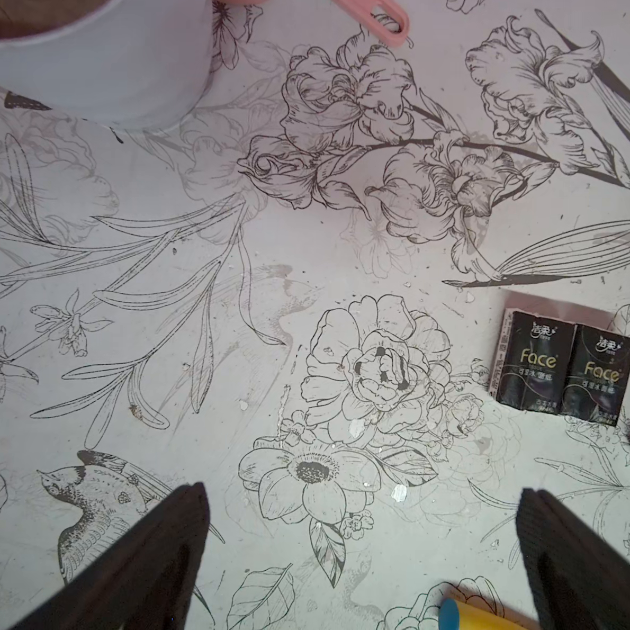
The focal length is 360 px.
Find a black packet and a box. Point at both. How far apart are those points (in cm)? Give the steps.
Black packet: at (535, 340), depth ≈ 24.2 cm
Box: at (602, 350), depth ≈ 24.8 cm
Difference in the image plane ≈ 5.0 cm
Depth difference = 24.8 − 24.2 = 0.6 cm
Total distance = √(difference in the image plane² + depth difference²) = √(5.0² + 0.6²) = 5.0 cm
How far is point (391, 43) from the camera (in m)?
0.240
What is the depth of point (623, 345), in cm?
25.0
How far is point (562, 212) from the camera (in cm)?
26.5
